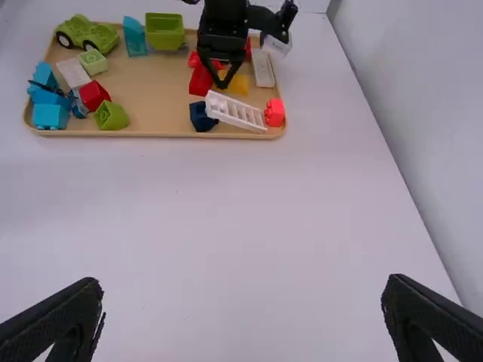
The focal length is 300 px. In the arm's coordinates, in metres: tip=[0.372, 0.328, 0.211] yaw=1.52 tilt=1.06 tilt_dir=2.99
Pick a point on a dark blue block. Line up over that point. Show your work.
Dark blue block: pixel (204, 124)
Spot straight below the gripper: (204, 354)
Error right in the image ~ -0.020 m
Error up in the image ~ 0.288 m
Image right, in the arm's axes = (cos(yaw), sin(yaw)) = (cos(1.52), sin(1.52)) = (0.051, 0.999)
Image up, in the arm's axes = (-sin(yaw), cos(yaw)) = (-0.999, 0.051)
Move = error right * image right + error up * image up = -0.020 * (0.051, 0.999) + 0.288 * (-0.999, 0.051) = (-0.289, -0.005) m
New position = tip + move = (0.372, 0.328) + (-0.289, -0.005) = (0.083, 0.323) m
Length of the move = sqrt((-0.289)**2 + (-0.005)**2) = 0.289 m
Lined up before the move (within 0.02 m)? 0.289 >= 0.02, so no
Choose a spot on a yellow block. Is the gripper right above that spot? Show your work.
Yellow block: pixel (238, 84)
Spot straight below the gripper: (204, 354)
Error right in the image ~ 0.031 m
Error up in the image ~ 0.389 m
Image right, in the arm's axes = (cos(yaw), sin(yaw)) = (cos(1.52), sin(1.52)) = (0.051, 0.999)
Image up, in the arm's axes = (-sin(yaw), cos(yaw)) = (-0.999, 0.051)
Move = error right * image right + error up * image up = 0.031 * (0.051, 0.999) + 0.389 * (-0.999, 0.051) = (-0.387, 0.051) m
New position = tip + move = (0.372, 0.328) + (-0.387, 0.051) = (-0.015, 0.379) m
Length of the move = sqrt((-0.387)**2 + 0.051**2) = 0.390 m
Lined up (within 0.02 m)? 0.390 >= 0.02, so no
